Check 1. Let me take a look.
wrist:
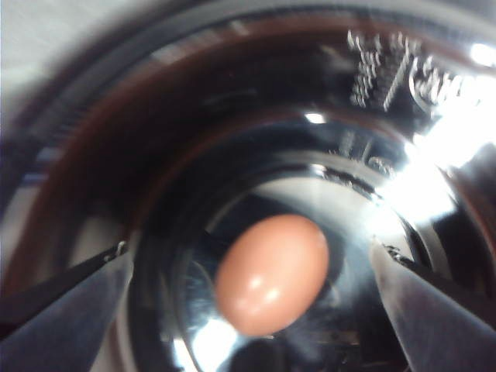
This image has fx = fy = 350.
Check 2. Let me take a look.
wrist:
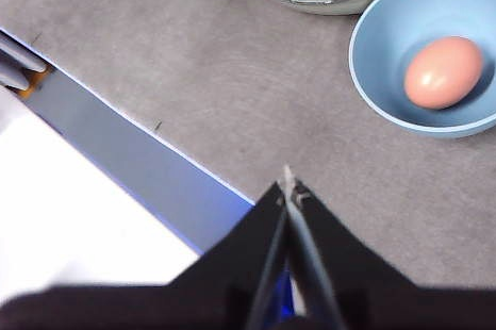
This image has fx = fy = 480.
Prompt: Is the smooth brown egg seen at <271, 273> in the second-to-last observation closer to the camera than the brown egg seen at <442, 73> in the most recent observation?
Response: Yes

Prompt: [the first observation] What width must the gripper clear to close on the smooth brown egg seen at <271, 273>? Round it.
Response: 6 centimetres

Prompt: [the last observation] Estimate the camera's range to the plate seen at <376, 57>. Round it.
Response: 35 centimetres

